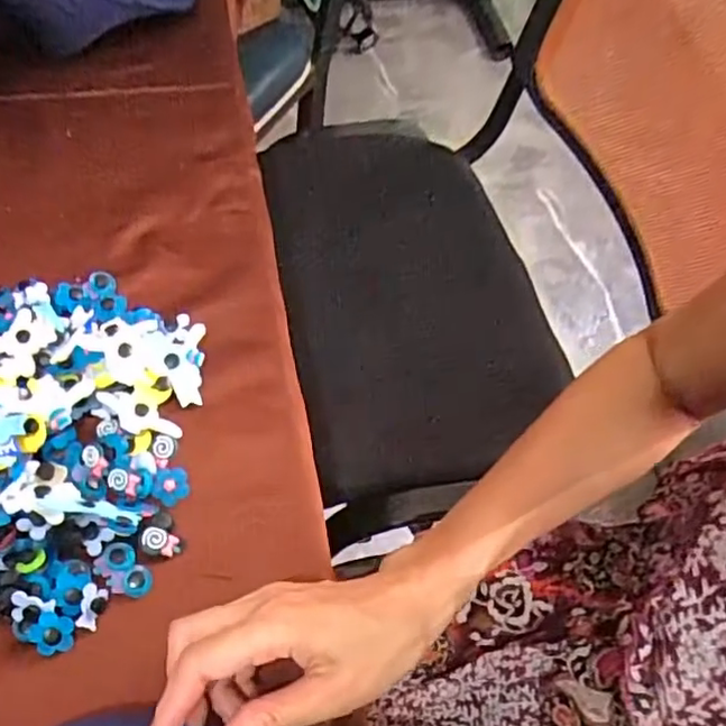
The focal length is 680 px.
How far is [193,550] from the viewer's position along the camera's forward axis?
394 mm

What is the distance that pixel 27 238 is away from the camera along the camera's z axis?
0.524 metres

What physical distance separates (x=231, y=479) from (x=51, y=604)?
0.455ft

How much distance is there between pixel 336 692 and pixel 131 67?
1.990 feet

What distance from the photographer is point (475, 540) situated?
0.352m

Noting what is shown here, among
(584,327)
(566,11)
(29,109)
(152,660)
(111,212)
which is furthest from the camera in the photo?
(584,327)

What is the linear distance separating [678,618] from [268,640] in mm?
188

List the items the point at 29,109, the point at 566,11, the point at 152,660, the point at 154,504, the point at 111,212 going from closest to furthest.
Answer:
the point at 152,660 → the point at 154,504 → the point at 111,212 → the point at 29,109 → the point at 566,11

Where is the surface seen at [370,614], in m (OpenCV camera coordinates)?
(0.004, 0.115, 0.305)

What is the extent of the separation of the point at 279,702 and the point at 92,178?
1.474 ft

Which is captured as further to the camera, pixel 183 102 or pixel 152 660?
pixel 183 102

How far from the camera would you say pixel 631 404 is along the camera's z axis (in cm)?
42.1

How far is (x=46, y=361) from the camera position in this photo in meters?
0.453

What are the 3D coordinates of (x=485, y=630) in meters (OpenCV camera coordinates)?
(0.082, 0.180, 0.456)

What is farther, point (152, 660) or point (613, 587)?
point (613, 587)

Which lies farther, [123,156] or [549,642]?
[123,156]

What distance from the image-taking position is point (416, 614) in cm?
31.3

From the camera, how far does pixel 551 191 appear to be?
67.73 inches

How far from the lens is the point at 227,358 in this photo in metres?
0.477

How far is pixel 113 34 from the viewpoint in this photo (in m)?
0.669

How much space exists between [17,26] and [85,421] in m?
0.401

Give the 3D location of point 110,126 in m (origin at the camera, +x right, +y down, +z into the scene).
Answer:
(-0.220, -0.200, 0.608)

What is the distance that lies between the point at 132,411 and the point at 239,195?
229 millimetres
